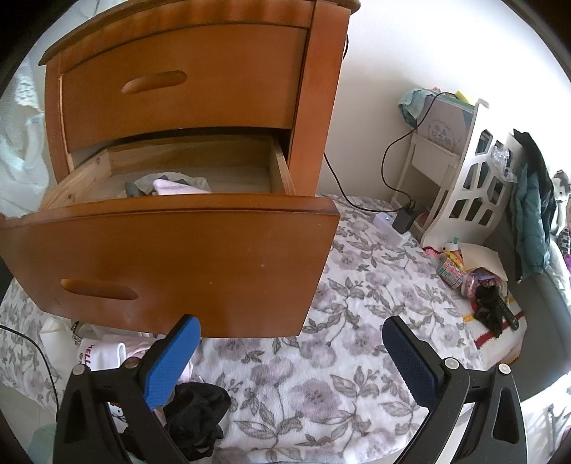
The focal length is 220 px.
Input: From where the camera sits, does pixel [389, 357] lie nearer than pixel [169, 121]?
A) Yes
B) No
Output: B) No
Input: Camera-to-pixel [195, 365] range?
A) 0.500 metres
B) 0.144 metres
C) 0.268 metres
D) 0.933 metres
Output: C) 0.268 metres
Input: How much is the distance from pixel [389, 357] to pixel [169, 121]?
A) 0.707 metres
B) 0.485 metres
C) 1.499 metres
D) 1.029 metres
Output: B) 0.485 metres
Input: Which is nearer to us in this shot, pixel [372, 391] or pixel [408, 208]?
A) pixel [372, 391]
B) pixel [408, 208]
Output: A) pixel [372, 391]
